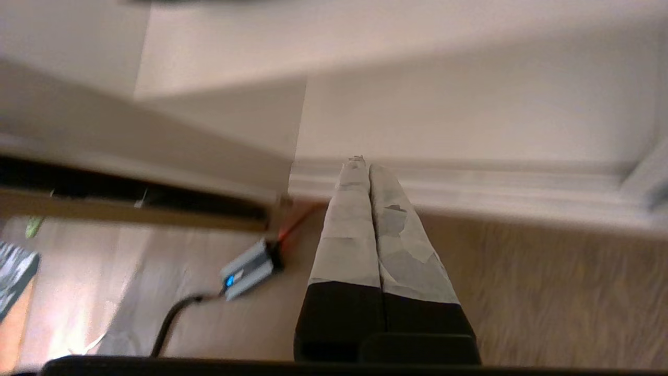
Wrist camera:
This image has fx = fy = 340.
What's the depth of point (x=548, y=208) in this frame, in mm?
That's 629 millimetres.
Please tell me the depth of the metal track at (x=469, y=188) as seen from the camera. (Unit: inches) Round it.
Maybe 28 inches.
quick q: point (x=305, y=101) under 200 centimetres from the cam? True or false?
true
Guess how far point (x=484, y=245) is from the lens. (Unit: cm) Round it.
Depth: 74 centimetres.
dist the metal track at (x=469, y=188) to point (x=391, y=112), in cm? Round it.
Looks like 27 centimetres.
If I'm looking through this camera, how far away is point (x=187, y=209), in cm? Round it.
The camera is 89 centimetres from point (x=187, y=209).
